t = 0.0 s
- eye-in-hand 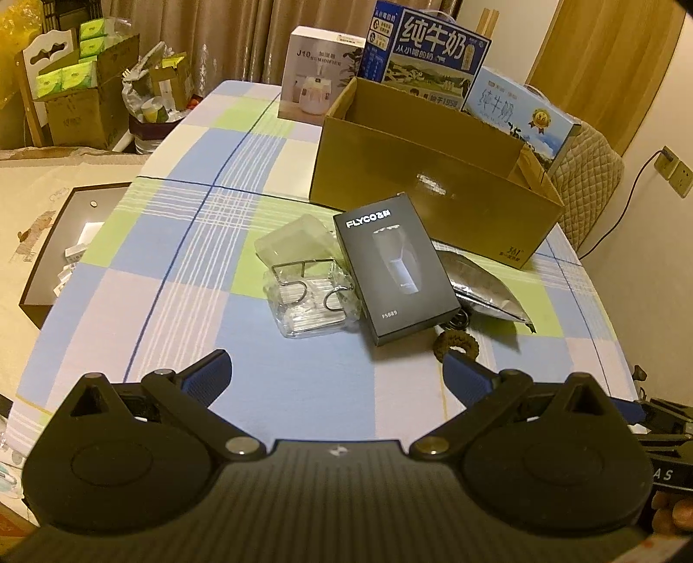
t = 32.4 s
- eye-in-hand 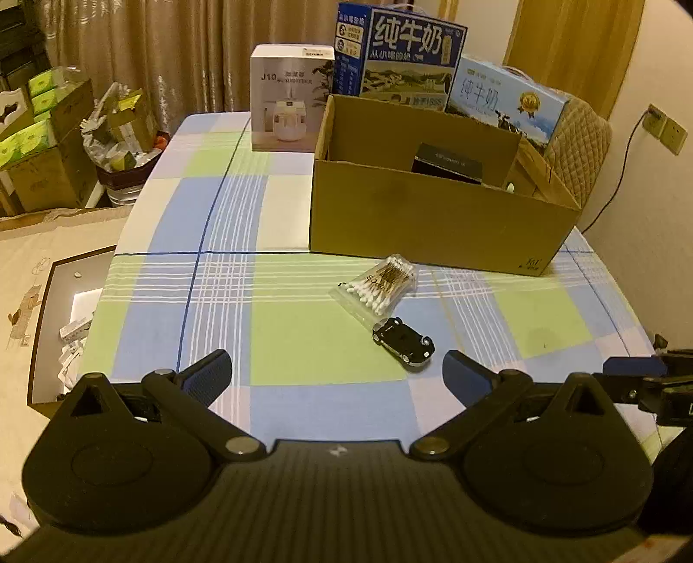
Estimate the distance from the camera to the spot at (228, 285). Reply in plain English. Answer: Measured from the camera, the spot at (228, 285) is 346 mm away.
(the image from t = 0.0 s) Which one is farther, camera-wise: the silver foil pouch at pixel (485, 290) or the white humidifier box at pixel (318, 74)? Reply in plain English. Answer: For the silver foil pouch at pixel (485, 290) versus the white humidifier box at pixel (318, 74), the deeper object is the white humidifier box.
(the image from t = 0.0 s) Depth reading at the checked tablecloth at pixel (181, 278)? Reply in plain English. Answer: In camera coordinates, the checked tablecloth at pixel (181, 278) has a depth of 309 mm.
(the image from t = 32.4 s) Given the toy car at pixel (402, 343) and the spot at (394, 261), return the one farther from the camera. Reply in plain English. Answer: Of the toy car at pixel (402, 343) and the spot at (394, 261), the more distant from the viewpoint is the spot at (394, 261).
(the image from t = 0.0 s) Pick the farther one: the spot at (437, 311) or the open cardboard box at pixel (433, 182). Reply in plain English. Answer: Ranking the spot at (437, 311) and the open cardboard box at pixel (433, 182) by depth, the farther comes out as the open cardboard box at pixel (433, 182).
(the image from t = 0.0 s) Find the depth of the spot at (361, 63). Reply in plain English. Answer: By my estimate, the spot at (361, 63) is 538 mm from the camera.
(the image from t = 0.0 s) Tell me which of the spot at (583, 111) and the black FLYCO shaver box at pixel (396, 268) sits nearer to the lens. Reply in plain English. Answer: Comparing how far the spot at (583, 111) and the black FLYCO shaver box at pixel (396, 268) are from the camera, the nearer is the black FLYCO shaver box at pixel (396, 268).
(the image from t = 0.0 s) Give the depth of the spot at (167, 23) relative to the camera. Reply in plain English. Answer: The spot at (167, 23) lies at roughly 1072 mm from the camera.
